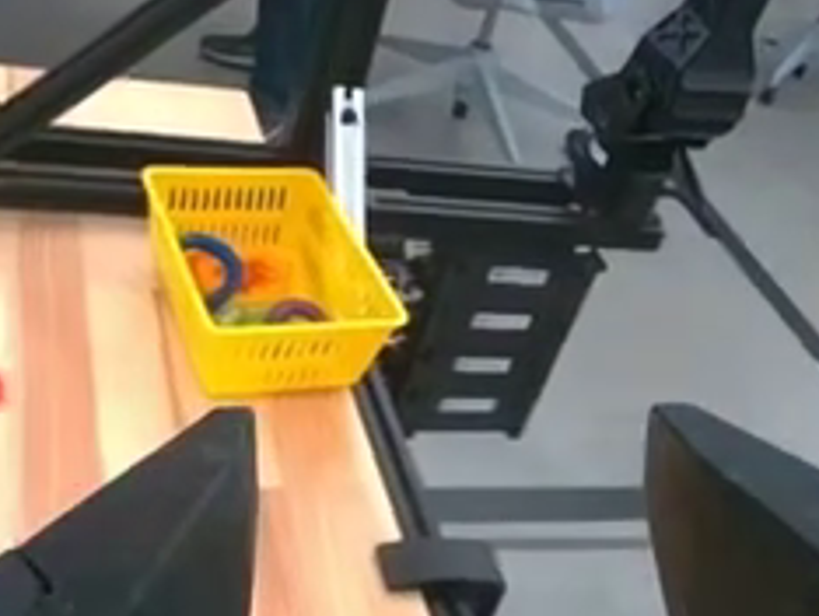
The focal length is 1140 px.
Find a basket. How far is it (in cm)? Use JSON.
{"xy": [264, 208], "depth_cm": 70.9}
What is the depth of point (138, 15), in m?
0.660
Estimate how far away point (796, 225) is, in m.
3.015
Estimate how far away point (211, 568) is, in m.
0.084
